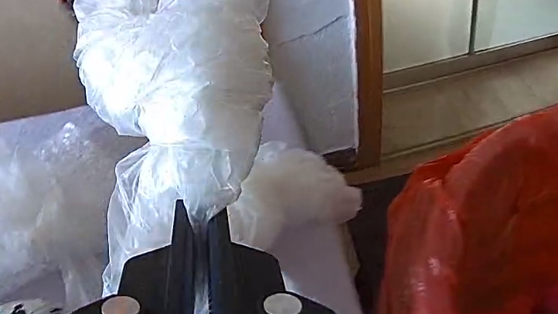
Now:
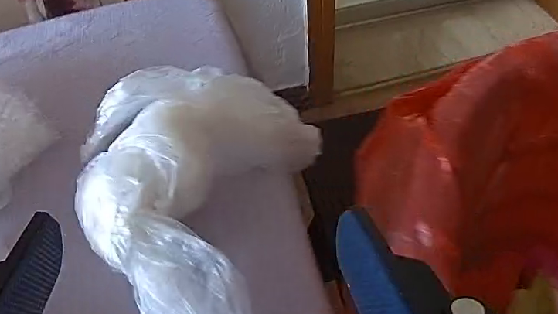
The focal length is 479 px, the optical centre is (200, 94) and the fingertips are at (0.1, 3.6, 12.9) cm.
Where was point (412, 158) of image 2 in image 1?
[428, 216]
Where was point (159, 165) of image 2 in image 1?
[244, 217]
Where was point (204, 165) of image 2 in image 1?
[275, 218]
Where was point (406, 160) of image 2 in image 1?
[423, 217]
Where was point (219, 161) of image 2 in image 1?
[286, 215]
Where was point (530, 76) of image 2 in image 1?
[532, 144]
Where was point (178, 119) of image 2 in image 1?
[257, 183]
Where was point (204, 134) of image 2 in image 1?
[275, 194]
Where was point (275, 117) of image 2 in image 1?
[327, 182]
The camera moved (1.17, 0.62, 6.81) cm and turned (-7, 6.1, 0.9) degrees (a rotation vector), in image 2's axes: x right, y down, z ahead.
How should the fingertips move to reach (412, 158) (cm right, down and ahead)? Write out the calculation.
Same point in image 1: (428, 216)
Lens distortion: too large to triangulate
Estimated depth ≈ 17.5 cm
Right of the camera ≈ 8.4 cm
Down from the camera ≈ 2.5 cm
From the fingertips = (right, down, depth) - fingertips = (8.4, 2.5, 17.5) - (0.1, 3.6, 12.9) = (8.3, -1.1, 4.6) cm
Is that point where the fingertips would close? no
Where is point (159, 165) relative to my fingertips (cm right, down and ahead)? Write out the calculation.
Same point in image 1: (244, 217)
Lens distortion: small
Corrected for the turn = (244, 217) rotated by (7, -6.1, -0.9) degrees = (194, 156)
Disparity in x = 194 - 159 = 35 px
Pixels from centre = 194 - 200 = -6 px
Depth = (focal length · move right - pixels from centre · move ahead) / disparity = (479 · 1.17 - (-6) · 6.81) / 35 = (560.43 - (-40.86)) / 35 = 601.29 / 35 = 17.2 cm
Right of the camera = (x - centre x) · depth / focal length = (159 - 200) · 17.2 / 479 = -1.5 cm
Down from the camera = (y - centre y) · depth / focal length = (165 - 94) · 17.2 / 479 = 2.5 cm
From the fingertips = (right, down, depth) - fingertips = (-1.5, 2.5, 17.2) - (0.1, 3.6, 12.9) = (-1.6, -1.1, 4.3) cm
Is that point where the fingertips would close? no
